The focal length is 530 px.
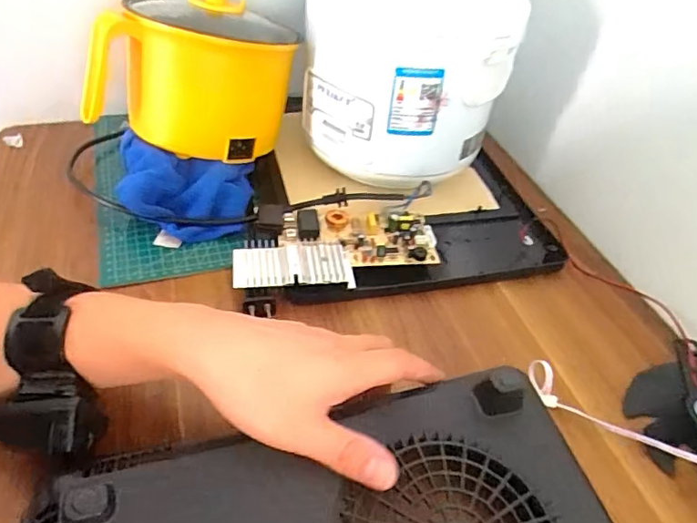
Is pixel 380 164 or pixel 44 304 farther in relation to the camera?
pixel 380 164

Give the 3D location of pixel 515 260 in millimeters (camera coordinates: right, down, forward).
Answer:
(161, -2, 517)

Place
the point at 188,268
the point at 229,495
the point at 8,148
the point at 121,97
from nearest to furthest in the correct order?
the point at 229,495
the point at 188,268
the point at 8,148
the point at 121,97

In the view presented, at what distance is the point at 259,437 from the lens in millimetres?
290

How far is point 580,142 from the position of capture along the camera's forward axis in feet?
1.97

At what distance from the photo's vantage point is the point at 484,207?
0.56 metres

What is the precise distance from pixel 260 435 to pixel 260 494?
30 millimetres

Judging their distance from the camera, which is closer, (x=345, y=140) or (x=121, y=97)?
(x=345, y=140)

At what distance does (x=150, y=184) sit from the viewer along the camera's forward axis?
0.49 metres

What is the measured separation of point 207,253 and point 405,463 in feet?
0.90

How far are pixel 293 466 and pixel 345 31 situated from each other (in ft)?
2.08

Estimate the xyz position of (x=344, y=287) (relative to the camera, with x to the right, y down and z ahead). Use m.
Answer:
(-0.003, 0.022, 0.453)

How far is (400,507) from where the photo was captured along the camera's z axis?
0.29m

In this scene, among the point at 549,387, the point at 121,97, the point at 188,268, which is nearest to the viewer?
the point at 549,387

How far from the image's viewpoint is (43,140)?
59.5cm

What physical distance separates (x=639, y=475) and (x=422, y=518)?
7.25 inches

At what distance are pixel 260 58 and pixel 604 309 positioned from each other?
0.39 meters

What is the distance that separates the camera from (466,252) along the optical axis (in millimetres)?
530

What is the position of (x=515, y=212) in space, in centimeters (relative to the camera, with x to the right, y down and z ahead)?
(17.9, -5.3, 57.3)

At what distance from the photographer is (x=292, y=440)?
0.951ft

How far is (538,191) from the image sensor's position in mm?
611

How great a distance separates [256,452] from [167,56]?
36.1 centimetres

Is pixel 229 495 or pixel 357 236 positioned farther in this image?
pixel 357 236
